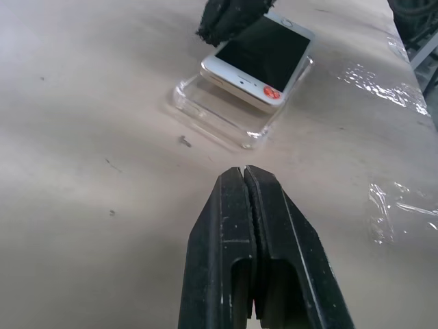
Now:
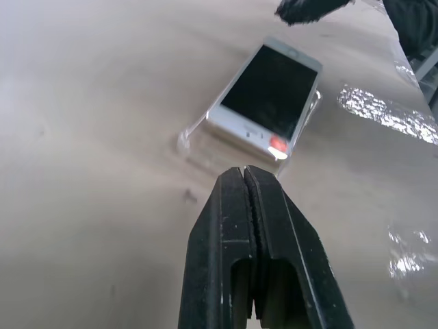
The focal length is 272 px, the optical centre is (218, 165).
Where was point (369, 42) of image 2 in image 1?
[364, 19]
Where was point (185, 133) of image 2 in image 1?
[180, 85]
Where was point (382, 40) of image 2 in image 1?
[377, 18]
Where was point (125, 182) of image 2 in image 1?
[122, 126]
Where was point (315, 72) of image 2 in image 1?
[308, 40]
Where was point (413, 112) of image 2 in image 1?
[401, 84]
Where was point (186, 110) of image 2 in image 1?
[182, 67]
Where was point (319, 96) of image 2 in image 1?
[311, 62]
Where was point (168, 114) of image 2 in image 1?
[164, 69]
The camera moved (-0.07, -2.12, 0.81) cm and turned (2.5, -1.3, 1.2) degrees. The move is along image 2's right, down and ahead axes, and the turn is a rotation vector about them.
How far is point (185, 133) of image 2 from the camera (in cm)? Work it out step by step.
Match in image 1: (180, 85)
Lens distortion: small
Corrected for the turn = (180, 85) rotated by (-2.5, 1.3, -1.2) degrees = (185, 99)
Disparity in y = 99 - 133 = -34 px
Pixels from centre = 99 - 165 = -66 px
Depth = (focal length * move down - pixels from centre * move ahead) / disparity = (272 * (-2.12) - (-66) * 0.81) / (-34) = (-576.64 - (-53.46)) / (-34) = -523.18 / (-34) = 15.4 cm
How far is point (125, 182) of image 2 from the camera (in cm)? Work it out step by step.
Match in image 1: (122, 126)
Lens distortion: small
Corrected for the turn = (122, 126) rotated by (-2.5, 1.3, -1.2) degrees = (129, 140)
Disparity in y = 140 - 182 = -42 px
Pixels from centre = 140 - 165 = -25 px
Depth = (focal length * move down - pixels from centre * move ahead) / disparity = (272 * (-2.12) - (-25) * 0.81) / (-42) = (-576.64 - (-20.25)) / (-42) = -556.39 / (-42) = 13.2 cm
